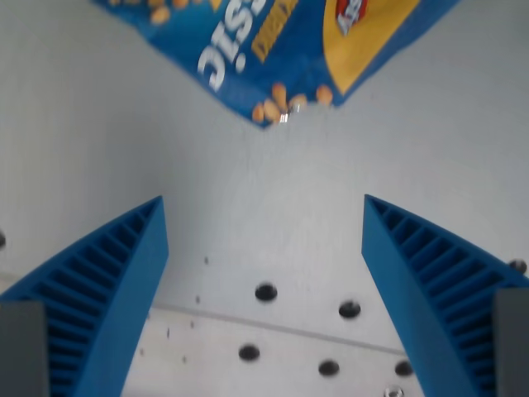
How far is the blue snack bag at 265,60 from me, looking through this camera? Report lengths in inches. 12.0 in.
